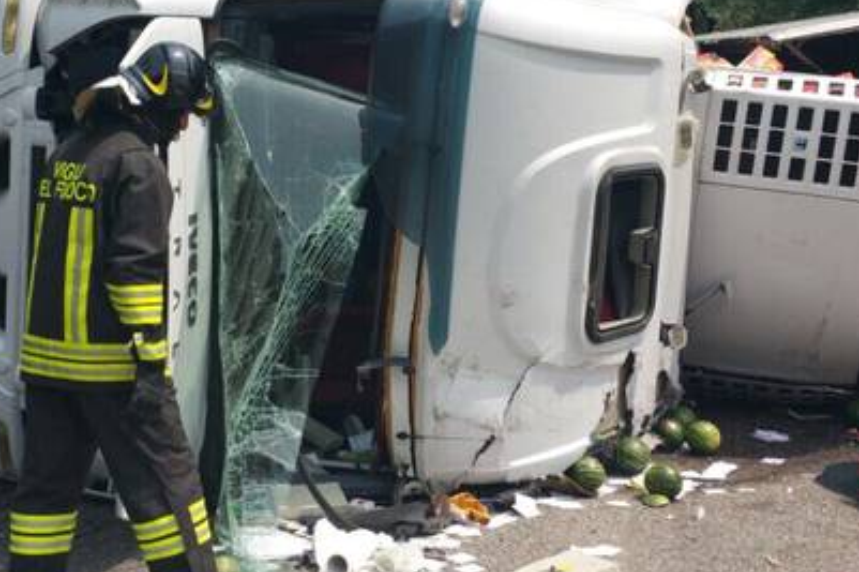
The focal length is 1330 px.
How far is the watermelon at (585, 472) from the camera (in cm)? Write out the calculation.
Edges: (571, 463), (598, 492)
True size ≈ 15.5 cm
Size in the image = √((598 − 571)² + (492 − 463)²) = 40 px
Distance from the camera = focal length × true size ÷ size in the image = 1330 × 15.5 ÷ 40 = 515.4 cm
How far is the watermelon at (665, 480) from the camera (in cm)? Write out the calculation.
Edges: (642, 482), (683, 482)
True size ≈ 16.1 cm
Size in the image = 683 − 642 = 41 px
Distance from the camera = focal length × true size ÷ size in the image = 1330 × 16.1 ÷ 41 = 522.3 cm
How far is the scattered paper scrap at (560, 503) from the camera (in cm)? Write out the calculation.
Edges: (537, 501), (583, 506)
True size ≈ 18.6 cm
Size in the image = √((583 − 537)² + (506 − 501)²) = 46 px
Distance from the camera = focal length × true size ÷ size in the image = 1330 × 18.6 ÷ 46 = 537.8 cm
